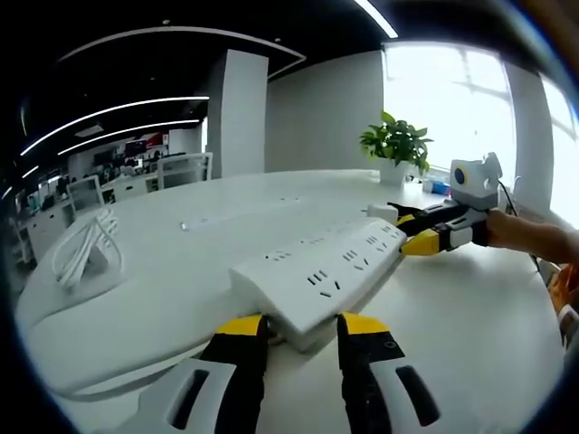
Question: From where this photo was taken, how far away is the surface at (304, 128) (cm)?
Answer: 270.9

Question: Can you tell how far the surface at (348, 212) is from the camera (cm)?
Answer: 37.8

Question: How far back from the lens is the surface at (335, 282) (cm)?
Answer: 13.2

Question: Say whether the surface at (418, 120) is located less than 300 cm from the camera that shot this.
Answer: yes

Question: Checking: how far is the surface at (169, 168) from my camera right now (cm)?
Answer: 113.8

Question: Let me know the depth of the surface at (304, 172). [cm]
Answer: 101.5

Question: How far is the surface at (147, 268) from me, looking through this camera (cm)?
Answer: 17.3

